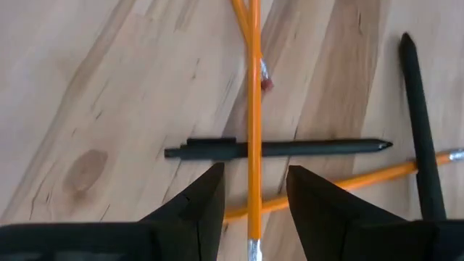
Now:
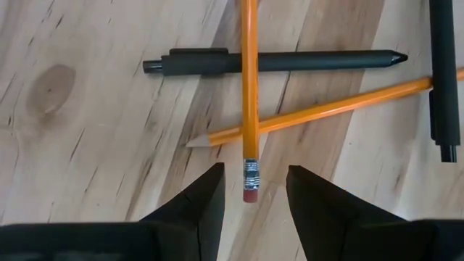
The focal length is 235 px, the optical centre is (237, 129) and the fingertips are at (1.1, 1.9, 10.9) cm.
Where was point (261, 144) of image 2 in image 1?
[263, 224]
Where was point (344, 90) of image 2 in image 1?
[338, 172]
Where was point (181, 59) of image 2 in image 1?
[196, 147]
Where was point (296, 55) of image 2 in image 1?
[294, 143]
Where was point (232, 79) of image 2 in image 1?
[239, 163]
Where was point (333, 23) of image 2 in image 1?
[326, 113]
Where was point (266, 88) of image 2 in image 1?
[268, 170]
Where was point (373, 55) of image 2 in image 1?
[362, 143]
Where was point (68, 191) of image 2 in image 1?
out of view
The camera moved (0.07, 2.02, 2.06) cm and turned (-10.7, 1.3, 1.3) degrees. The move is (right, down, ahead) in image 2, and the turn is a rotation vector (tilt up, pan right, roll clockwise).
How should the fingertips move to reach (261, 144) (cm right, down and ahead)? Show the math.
Match in image 1: (263, 224)
Lens distortion: small
Without the rotation = (263, 224) rotated by (10.7, -1.3, -1.3) degrees = (258, 175)
Shift in y = 175 - 144 = 31 px
Pixels from centre = 175 - 129 = 46 px
Depth = (focal length * move down - pixels from centre * move ahead) / shift = (235 * 2.02 - 46 * 2.06) / 31 = (474.7 - 94.76) / 31 = 379.94 / 31 = 12.3 cm
Right of the camera = (x - centre x) * depth / focal length = (261 - 237) * 12.3 / 235 = 1.3 cm
Down from the camera = (y - centre y) * depth / focal length = (144 - 129) * 12.3 / 235 = 0.8 cm
Offset = (right, down, depth) - fingertips = (1.3, 0.8, 12.3) - (1.1, 1.9, 10.9) = (0.2, -1.1, 1.4) cm
If I closed now, would that point be between the fingertips? no
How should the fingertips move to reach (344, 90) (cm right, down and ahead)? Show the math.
Match in image 1: (338, 172)
Lens distortion: small
Without the rotation = (338, 172) rotated by (10.7, -1.3, -1.3) degrees = (331, 125)
Shift in y = 125 - 90 = 35 px
Pixels from centre = 125 - 129 = -4 px
Depth = (focal length * move down - pixels from centre * move ahead) / shift = (235 * 2.02 - (-4) * 2.06) / 35 = (474.7 - (-8.24)) / 35 = 482.94 / 35 = 13.8 cm
Right of the camera = (x - centre x) * depth / focal length = (344 - 237) * 13.8 / 235 = 6.3 cm
Down from the camera = (y - centre y) * depth / focal length = (90 - 129) * 13.8 / 235 = -2.3 cm
Offset = (right, down, depth) - fingertips = (6.3, -2.3, 13.8) - (1.1, 1.9, 10.9) = (5.2, -4.2, 2.9) cm
If I closed now, would that point be between the fingertips? no
